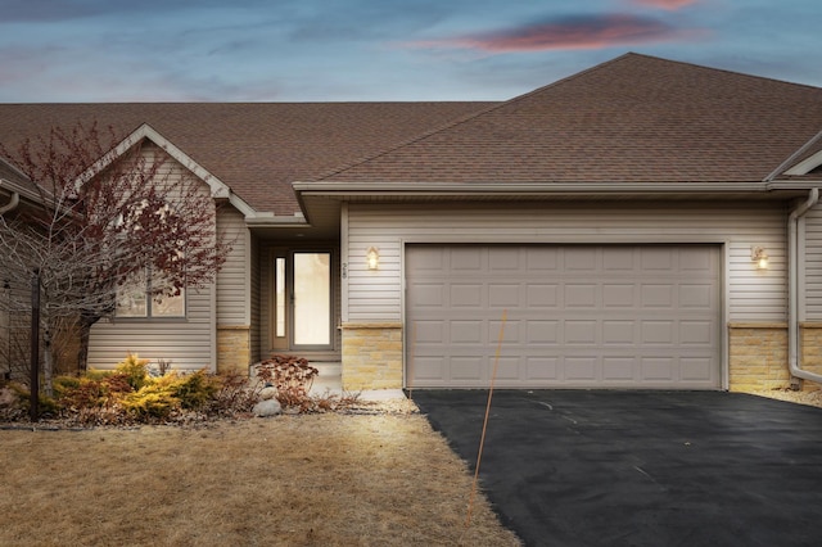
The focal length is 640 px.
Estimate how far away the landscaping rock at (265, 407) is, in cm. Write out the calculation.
Endpoints: (252, 411), (281, 406)
Physical size: about 37.5 cm
Size in pixels = sqrt((281 - 252)^2 + (411 - 406)^2) = 29 px
Distance = focal length * physical size / size in pixels = 640 * 37.5 / 29 = 827.6 cm
